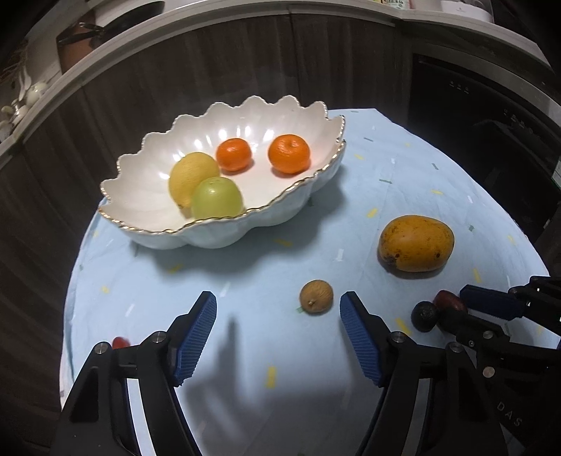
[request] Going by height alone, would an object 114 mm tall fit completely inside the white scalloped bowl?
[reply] no
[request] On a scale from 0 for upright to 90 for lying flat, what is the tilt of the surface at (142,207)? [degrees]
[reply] 44°
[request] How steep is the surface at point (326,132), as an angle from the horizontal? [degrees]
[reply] 61°
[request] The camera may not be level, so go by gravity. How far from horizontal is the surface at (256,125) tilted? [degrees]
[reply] 48°
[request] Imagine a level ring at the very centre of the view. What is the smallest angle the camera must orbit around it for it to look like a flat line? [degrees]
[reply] 47°
